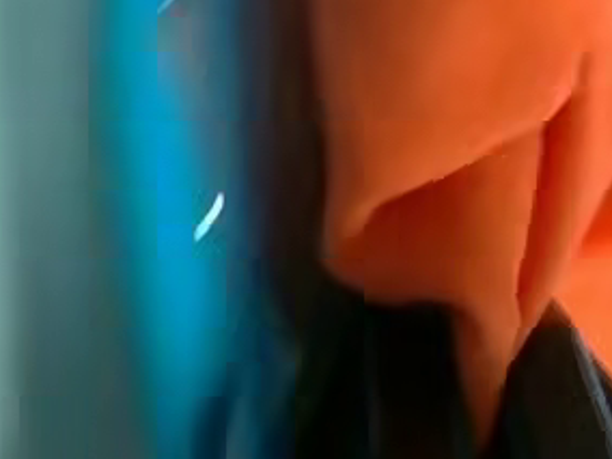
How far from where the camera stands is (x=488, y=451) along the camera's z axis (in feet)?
0.212

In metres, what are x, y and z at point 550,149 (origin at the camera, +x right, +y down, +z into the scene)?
(0.020, -0.006, 0.068)

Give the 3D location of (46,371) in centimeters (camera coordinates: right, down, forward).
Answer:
(-2.3, 1.2, 7.5)

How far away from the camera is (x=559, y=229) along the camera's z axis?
2.68 inches

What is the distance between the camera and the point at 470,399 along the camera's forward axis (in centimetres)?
6.5

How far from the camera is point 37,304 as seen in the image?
0.249 feet

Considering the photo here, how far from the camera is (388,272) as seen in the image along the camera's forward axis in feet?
0.218

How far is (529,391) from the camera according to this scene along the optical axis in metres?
0.064

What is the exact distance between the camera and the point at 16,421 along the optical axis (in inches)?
2.92

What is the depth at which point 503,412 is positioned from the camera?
0.065 m

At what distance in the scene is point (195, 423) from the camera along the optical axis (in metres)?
0.077
